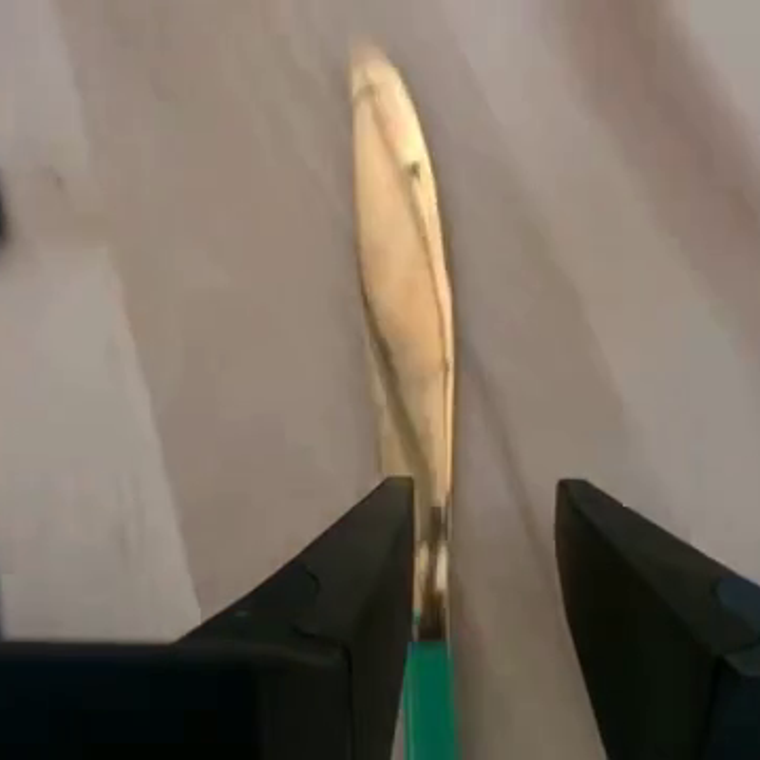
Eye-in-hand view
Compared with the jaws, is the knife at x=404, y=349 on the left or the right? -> left
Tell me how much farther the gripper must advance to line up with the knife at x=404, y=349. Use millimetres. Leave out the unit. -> 35
